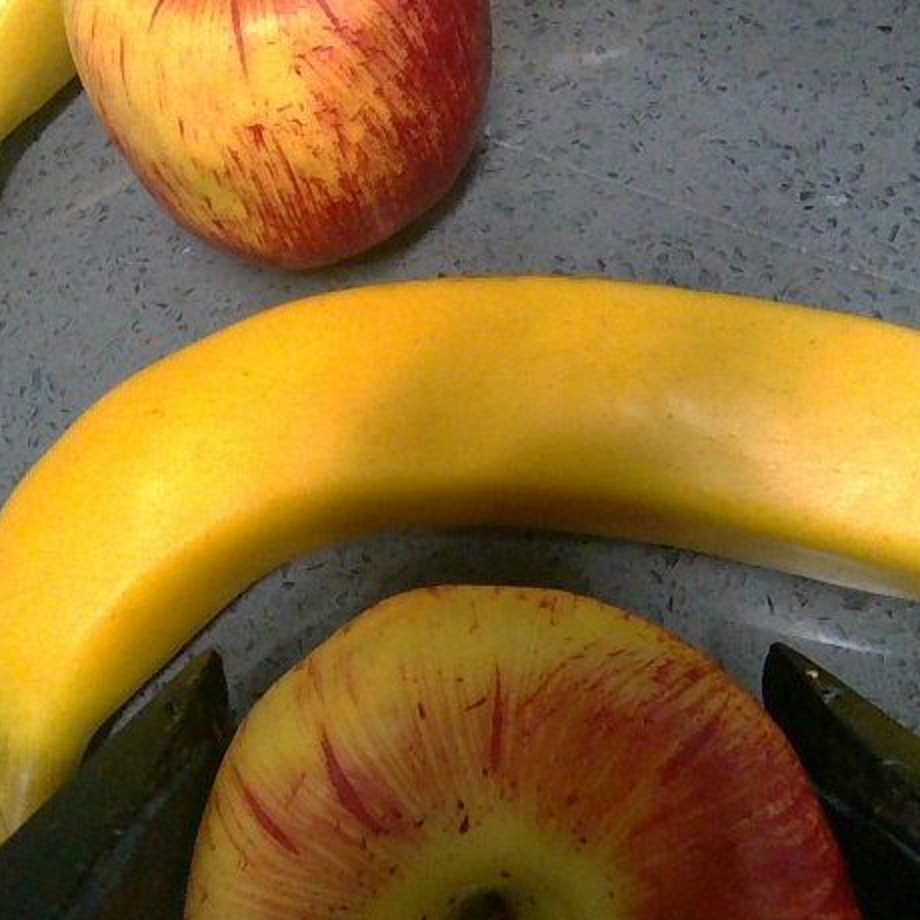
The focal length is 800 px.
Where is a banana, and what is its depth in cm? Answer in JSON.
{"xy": [837, 449], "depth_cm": 10.0}
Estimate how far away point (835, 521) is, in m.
0.101
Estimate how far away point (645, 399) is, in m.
0.106
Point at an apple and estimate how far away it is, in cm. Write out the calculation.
Pixel: (499, 771)
Edge pixels: (219, 773), (803, 773)
Span in pixels = 803 - 219 = 584 px
Real span ≈ 5.4 cm
Depth = focal length · real span / span in pixels = 800 · 5.4 / 584 = 7.4 cm
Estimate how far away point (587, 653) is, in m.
0.073
